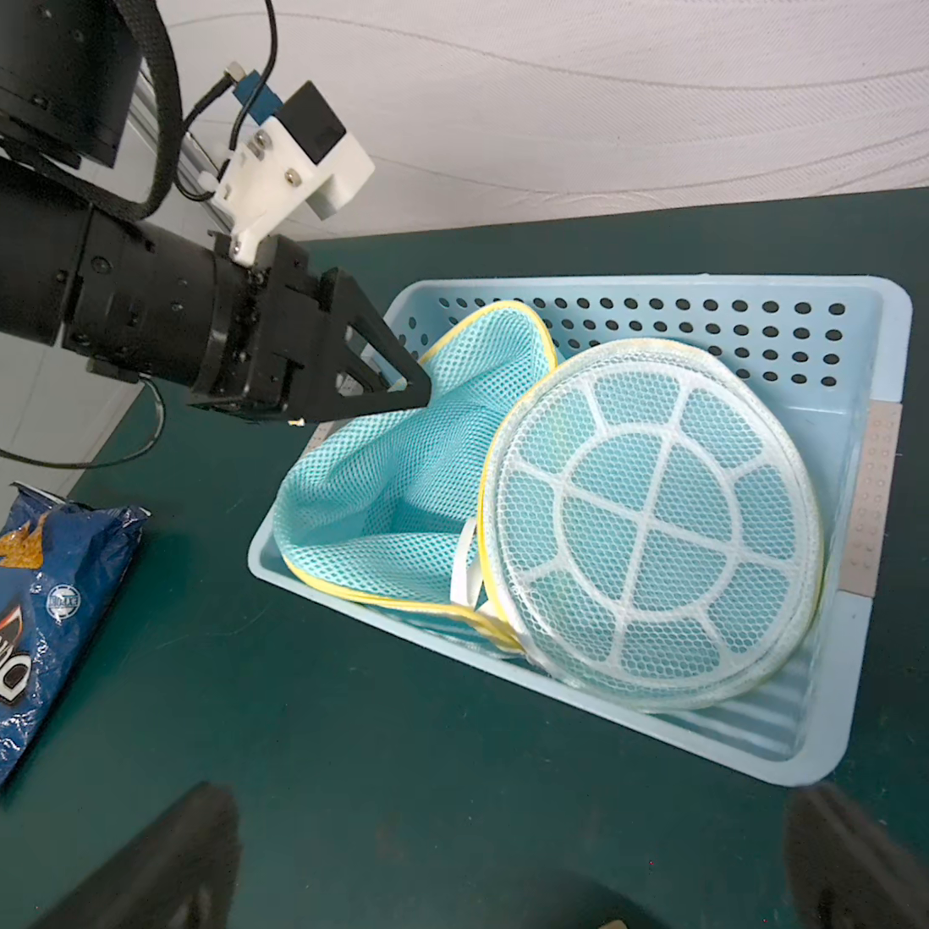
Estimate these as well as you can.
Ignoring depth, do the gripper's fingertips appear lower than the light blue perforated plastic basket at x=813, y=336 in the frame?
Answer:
yes
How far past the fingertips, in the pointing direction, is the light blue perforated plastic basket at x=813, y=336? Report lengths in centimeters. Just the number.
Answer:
25.5
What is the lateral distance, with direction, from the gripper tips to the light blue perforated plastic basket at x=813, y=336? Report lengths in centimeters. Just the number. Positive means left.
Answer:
-16.7
